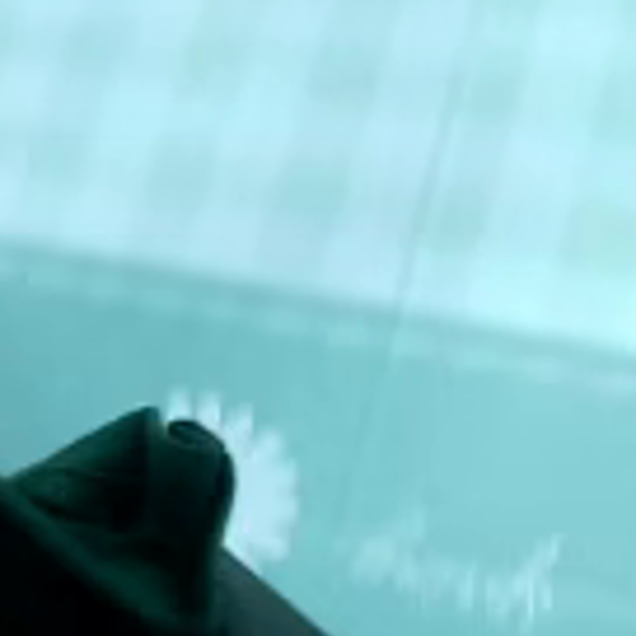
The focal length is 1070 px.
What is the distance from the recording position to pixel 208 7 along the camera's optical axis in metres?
0.66

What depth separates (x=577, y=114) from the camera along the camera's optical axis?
60.4 centimetres

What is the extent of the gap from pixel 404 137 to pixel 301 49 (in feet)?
0.28

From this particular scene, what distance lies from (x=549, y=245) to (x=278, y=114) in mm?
172

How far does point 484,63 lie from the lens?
62.3 cm

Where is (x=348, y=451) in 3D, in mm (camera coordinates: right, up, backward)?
(16, -69, -558)

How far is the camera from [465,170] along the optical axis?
602mm

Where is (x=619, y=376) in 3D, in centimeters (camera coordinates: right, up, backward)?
(14.7, -2.9, -55.2)

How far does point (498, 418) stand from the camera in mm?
553

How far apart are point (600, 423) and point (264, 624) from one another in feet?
1.36

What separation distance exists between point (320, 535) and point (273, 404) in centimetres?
7.4

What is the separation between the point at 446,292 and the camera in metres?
0.58

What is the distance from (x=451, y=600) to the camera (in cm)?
52.7

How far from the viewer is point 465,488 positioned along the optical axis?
54.3cm

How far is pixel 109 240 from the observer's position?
619mm

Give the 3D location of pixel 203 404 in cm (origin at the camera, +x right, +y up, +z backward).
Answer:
(-6.2, -4.7, -57.7)

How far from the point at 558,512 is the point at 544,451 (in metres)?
0.03

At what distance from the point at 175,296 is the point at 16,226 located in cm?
11.3
